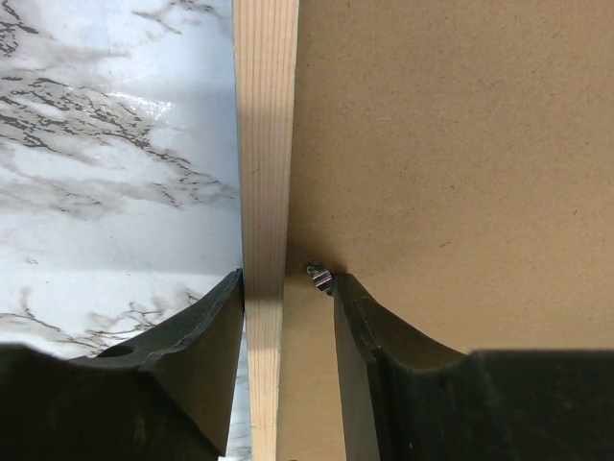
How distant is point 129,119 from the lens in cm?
11.1

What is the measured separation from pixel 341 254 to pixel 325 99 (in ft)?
0.202

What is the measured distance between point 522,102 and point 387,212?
0.056 m

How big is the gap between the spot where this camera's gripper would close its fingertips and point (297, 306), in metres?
0.020

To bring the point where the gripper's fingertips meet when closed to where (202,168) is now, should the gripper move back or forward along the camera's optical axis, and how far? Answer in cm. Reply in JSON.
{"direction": "back", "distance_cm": 2.5}

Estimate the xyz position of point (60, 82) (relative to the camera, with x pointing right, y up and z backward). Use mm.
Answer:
(-69, 42, -102)

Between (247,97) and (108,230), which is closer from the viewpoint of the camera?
(247,97)

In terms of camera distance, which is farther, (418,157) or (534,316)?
(534,316)

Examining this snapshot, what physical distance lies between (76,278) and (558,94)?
18.4 cm

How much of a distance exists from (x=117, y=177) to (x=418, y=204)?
105 millimetres

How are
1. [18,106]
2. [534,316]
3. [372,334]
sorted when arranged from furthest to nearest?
[534,316] → [18,106] → [372,334]

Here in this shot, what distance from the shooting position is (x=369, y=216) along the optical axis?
0.141 metres

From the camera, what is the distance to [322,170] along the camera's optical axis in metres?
0.127

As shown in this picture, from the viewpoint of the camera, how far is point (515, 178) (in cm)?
13.6

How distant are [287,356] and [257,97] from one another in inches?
5.01

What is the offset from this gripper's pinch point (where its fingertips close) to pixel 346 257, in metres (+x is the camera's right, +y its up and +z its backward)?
(0.021, 0.010, -0.002)

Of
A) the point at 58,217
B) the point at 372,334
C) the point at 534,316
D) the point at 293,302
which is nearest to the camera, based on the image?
the point at 372,334

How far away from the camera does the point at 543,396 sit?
31 mm

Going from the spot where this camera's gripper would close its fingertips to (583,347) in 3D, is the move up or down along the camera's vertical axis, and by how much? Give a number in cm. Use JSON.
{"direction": "down", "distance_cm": 4.2}

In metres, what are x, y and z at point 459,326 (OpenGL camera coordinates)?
(0.073, -0.044, -0.182)

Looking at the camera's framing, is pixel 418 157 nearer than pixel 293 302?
Yes

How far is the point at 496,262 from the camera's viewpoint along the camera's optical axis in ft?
0.524

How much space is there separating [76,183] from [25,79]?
0.108ft

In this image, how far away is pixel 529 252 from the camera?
0.158m

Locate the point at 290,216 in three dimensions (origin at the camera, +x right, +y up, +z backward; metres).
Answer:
(-0.007, 0.007, -0.137)

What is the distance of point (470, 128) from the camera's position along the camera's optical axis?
0.403ft

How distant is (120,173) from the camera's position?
0.398ft
